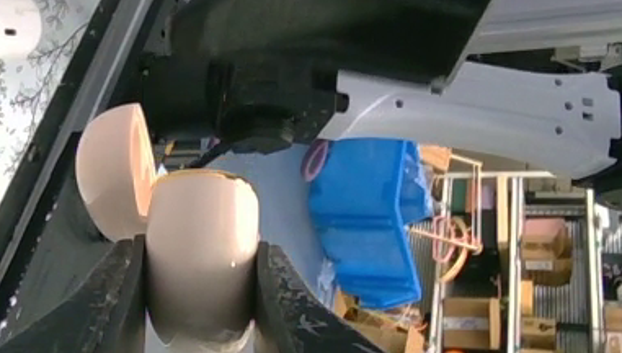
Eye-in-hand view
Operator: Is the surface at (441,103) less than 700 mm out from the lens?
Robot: Yes
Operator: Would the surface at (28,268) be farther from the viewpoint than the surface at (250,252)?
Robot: Yes
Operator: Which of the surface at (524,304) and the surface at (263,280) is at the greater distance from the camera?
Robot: The surface at (524,304)
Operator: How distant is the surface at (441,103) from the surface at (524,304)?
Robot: Approximately 3838 mm
